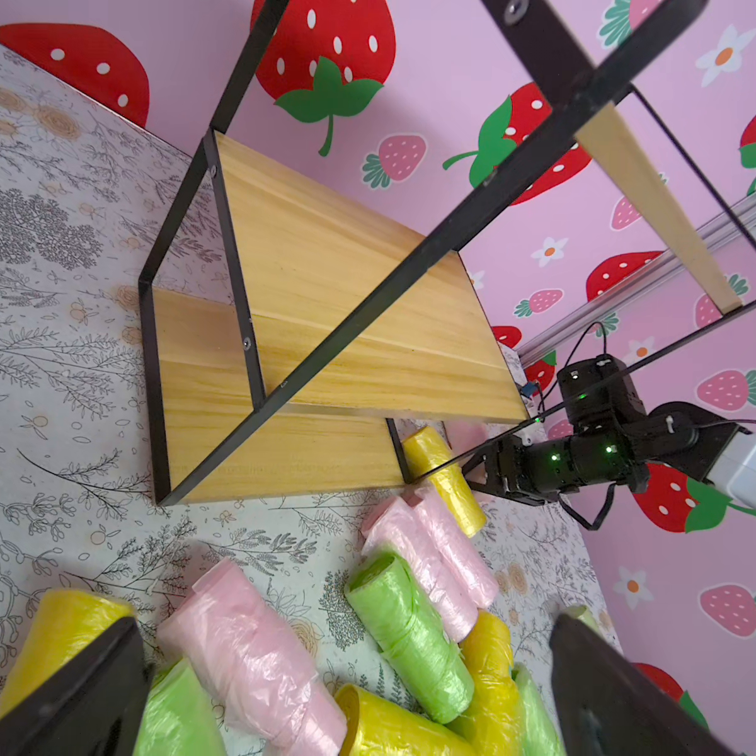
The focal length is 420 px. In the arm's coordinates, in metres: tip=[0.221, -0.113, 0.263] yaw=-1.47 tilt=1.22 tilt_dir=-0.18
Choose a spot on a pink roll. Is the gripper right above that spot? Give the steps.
Pink roll: pixel (251, 659)
Where the gripper would land: (103, 701)
Error right in the picture ≈ 0.071 m
Error up in the picture ≈ 0.022 m
Picture right, in the arm's axes = (cos(yaw), sin(yaw)) = (cos(-1.47), sin(-1.47)) = (0.101, -0.995)
Picture up, in the arm's axes = (-sin(yaw), cos(yaw)) = (0.995, 0.101)
Move = error right · picture right + error up · picture up = 0.071 · (0.101, -0.995) + 0.022 · (0.995, 0.101) = (0.029, -0.068) m
Target = tip + move = (0.221, -0.113) + (0.029, -0.068) = (0.250, -0.181) m
Length of the move = √(0.029² + (-0.068)²) = 0.074 m
Lined up (within 0.02 m)? 0.074 ≥ 0.02, so no
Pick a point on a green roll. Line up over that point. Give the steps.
Green roll: pixel (393, 607)
Where the gripper would land: (103, 701)
Error right in the picture ≈ 0.202 m
Error up in the picture ≈ 0.069 m
Picture right, in the arm's axes = (cos(yaw), sin(yaw)) = (cos(-1.47), sin(-1.47)) = (0.101, -0.995)
Picture up, in the arm's axes = (-sin(yaw), cos(yaw)) = (0.995, 0.101)
Move = error right · picture right + error up · picture up = 0.202 · (0.101, -0.995) + 0.069 · (0.995, 0.101) = (0.089, -0.194) m
Target = tip + move = (0.221, -0.113) + (0.089, -0.194) = (0.310, -0.307) m
Length of the move = √(0.089² + (-0.194)²) = 0.213 m
Already lined up (within 0.02 m)? 0.213 ≥ 0.02, so no
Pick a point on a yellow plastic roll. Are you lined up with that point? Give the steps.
Yellow plastic roll: pixel (74, 615)
Where the gripper would land: (103, 701)
Error right in the picture ≈ -0.036 m
Error up in the picture ≈ 0.034 m
Picture right, in the arm's axes = (cos(yaw), sin(yaw)) = (cos(-1.47), sin(-1.47)) = (0.101, -0.995)
Picture up, in the arm's axes = (-sin(yaw), cos(yaw)) = (0.995, 0.101)
Move = error right · picture right + error up · picture up = -0.036 · (0.101, -0.995) + 0.034 · (0.995, 0.101) = (0.030, 0.039) m
Target = tip + move = (0.221, -0.113) + (0.030, 0.039) = (0.251, -0.074) m
Length of the move = √(0.030² + 0.039²) = 0.049 m
Lined up (within 0.02 m)? 0.049 ≥ 0.02, so no
